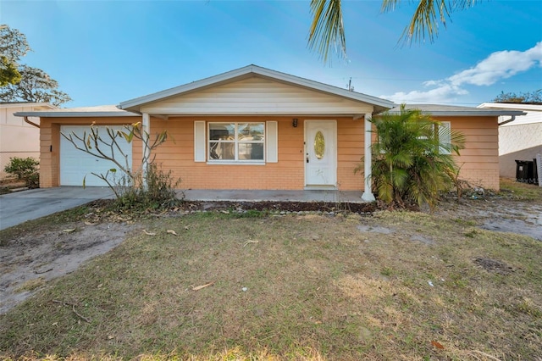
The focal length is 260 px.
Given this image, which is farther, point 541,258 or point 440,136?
point 440,136

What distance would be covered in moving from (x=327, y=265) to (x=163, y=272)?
1.88 m

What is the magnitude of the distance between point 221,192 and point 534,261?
6.60 metres

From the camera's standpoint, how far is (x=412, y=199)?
601 centimetres

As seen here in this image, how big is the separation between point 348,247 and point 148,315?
259 centimetres

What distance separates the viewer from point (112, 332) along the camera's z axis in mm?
1946

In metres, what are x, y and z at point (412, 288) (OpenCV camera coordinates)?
(1.39, 1.07, 2.57)

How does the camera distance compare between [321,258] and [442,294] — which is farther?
[321,258]

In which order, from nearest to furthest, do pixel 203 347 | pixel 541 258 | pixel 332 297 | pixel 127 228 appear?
pixel 203 347, pixel 332 297, pixel 541 258, pixel 127 228

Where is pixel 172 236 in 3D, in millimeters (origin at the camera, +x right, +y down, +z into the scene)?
(-1579, 888, 4160)

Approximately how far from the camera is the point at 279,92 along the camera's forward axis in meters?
6.54

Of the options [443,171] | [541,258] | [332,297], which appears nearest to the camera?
[332,297]

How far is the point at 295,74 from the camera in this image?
6207 millimetres

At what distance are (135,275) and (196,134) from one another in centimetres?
600

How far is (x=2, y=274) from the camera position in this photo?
2.90m

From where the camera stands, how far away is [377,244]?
149 inches

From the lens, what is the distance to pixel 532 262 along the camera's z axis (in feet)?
10.2

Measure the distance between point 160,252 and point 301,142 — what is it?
5.67 m

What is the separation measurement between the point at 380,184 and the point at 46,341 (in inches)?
241

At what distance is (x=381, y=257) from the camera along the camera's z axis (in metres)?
3.33

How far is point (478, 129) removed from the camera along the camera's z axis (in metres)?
8.10

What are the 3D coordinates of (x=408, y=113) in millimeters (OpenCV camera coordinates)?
(2980, -1439, 5629)
